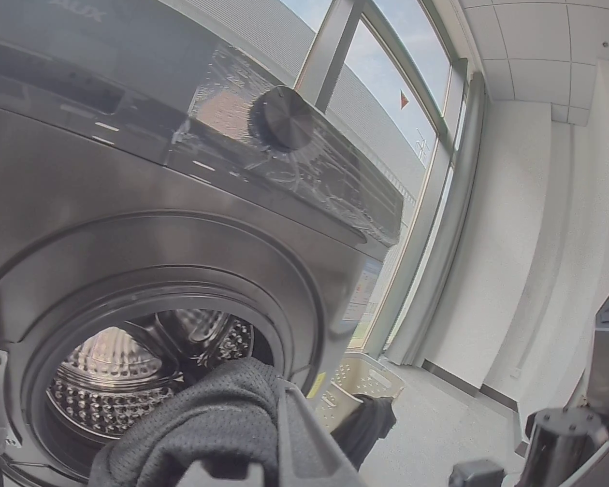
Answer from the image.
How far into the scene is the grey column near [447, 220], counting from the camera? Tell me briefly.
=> Depth: 79.5 inches.
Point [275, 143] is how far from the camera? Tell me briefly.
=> 8.3 inches from the camera.
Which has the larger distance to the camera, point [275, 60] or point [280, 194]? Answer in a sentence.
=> That's point [275, 60].
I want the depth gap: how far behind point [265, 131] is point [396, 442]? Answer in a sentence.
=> Point [396, 442] is 29.8 inches farther back.
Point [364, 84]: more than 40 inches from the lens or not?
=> Yes
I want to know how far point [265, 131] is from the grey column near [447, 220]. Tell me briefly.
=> Best guess: 87.1 inches.
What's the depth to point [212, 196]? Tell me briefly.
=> 7.6 inches or so.
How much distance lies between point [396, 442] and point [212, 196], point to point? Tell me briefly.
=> Close to 52.8 inches.
